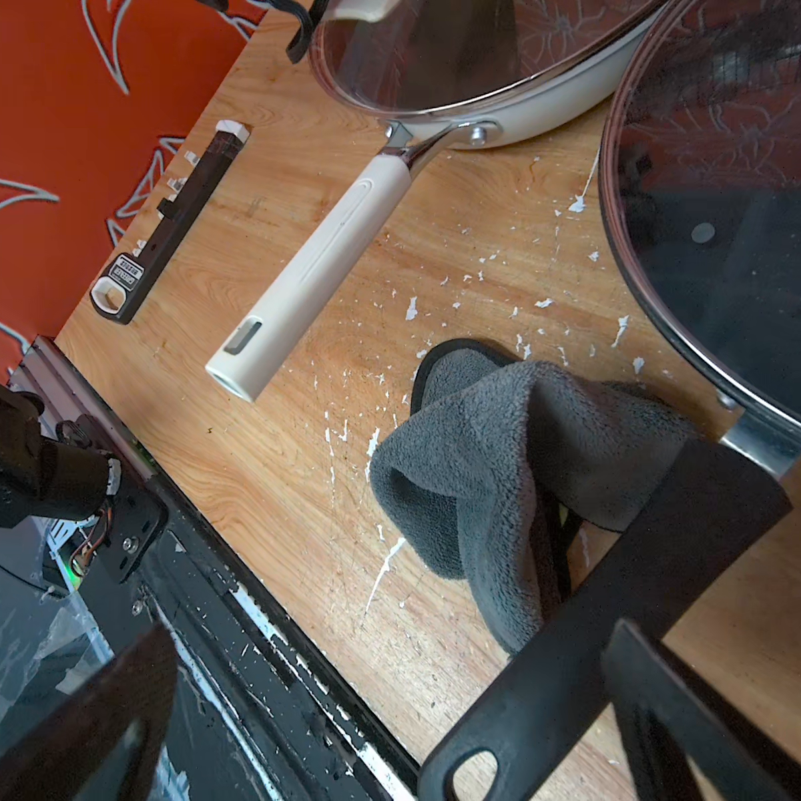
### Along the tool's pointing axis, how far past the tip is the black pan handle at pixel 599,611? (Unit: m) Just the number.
0.046

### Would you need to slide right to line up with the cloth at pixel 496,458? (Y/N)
Y.

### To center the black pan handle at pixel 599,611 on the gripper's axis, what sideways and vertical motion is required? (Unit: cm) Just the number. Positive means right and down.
[+7.1, +4.6]

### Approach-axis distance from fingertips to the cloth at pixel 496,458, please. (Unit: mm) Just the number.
88

